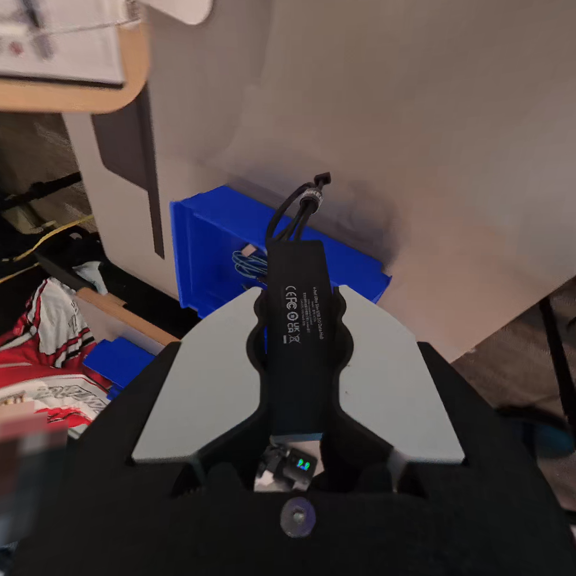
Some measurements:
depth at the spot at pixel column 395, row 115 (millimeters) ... 312
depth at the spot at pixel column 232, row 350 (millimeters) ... 89
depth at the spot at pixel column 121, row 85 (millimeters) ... 281
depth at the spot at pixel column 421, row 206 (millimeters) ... 349
